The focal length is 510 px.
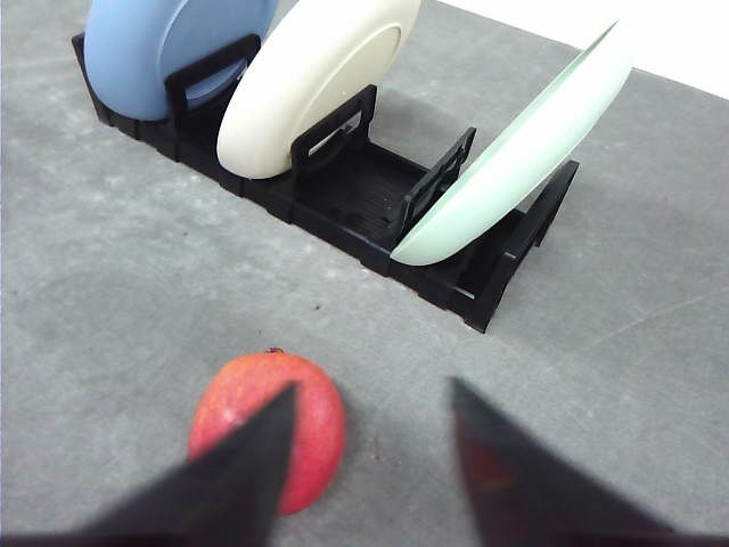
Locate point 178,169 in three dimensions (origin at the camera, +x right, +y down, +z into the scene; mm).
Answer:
(-168, -88, 444)

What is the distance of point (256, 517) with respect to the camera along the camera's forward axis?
8.9 centimetres

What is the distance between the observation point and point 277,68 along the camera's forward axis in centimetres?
28.9

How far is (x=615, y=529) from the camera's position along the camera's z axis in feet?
0.221

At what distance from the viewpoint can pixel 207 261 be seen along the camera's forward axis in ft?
1.246

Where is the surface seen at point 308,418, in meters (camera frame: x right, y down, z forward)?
(-0.031, 0.068, 0.241)

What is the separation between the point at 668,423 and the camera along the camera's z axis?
329mm

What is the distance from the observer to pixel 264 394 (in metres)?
0.241

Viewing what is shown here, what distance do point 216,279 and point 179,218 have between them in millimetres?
72

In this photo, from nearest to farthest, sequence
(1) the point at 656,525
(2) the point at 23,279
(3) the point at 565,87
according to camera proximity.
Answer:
(1) the point at 656,525
(3) the point at 565,87
(2) the point at 23,279

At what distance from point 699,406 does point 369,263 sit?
24.1 centimetres

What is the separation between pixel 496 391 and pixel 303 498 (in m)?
0.147

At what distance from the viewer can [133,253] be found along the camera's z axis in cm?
37.8

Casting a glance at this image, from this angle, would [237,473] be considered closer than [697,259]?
Yes

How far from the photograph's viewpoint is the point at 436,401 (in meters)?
0.324

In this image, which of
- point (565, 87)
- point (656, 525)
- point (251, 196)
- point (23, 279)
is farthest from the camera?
point (251, 196)

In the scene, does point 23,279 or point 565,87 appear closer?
point 565,87

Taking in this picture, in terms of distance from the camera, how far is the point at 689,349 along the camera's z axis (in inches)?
14.50

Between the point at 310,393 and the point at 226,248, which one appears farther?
the point at 226,248

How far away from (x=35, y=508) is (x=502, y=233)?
0.313 m

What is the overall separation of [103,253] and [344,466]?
233mm

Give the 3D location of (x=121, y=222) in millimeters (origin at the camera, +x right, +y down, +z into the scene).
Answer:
(-194, -38, 397)

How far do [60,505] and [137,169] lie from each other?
0.272 meters
